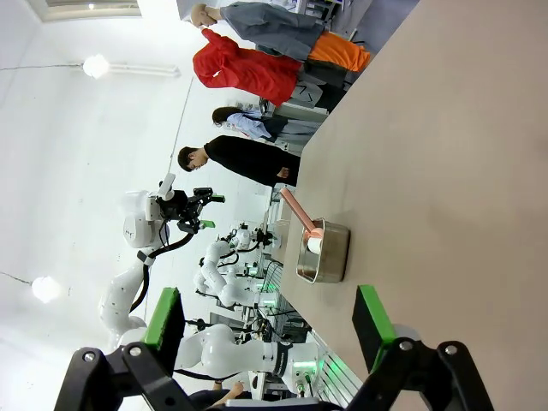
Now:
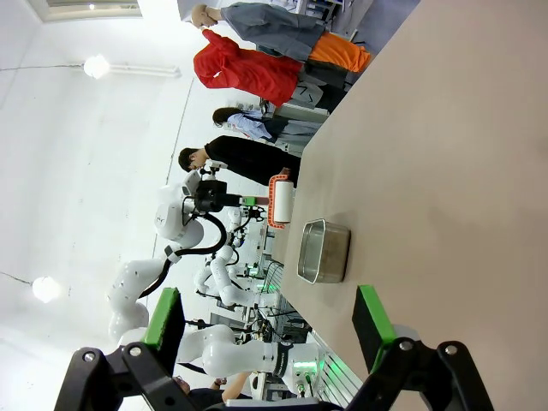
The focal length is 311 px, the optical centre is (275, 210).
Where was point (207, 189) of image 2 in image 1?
moved
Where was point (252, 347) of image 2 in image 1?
[251, 346]
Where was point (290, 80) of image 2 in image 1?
[289, 79]
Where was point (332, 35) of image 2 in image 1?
[332, 34]
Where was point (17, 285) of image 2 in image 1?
[17, 285]
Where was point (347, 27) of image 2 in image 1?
[346, 27]
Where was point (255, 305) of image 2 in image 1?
[255, 304]
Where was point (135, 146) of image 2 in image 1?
[135, 146]
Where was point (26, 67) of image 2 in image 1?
[25, 66]
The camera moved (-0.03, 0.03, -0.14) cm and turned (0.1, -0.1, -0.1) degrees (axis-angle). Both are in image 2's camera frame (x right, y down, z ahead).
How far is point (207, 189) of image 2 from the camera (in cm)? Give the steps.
Match in image 1: it moved, so can't triangulate
Depth by eye ≈ 85.1 cm
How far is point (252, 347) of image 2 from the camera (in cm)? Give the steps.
Match in image 1: (251, 346)
Lens distortion: too large to triangulate
Depth by eye ≈ 97.5 cm
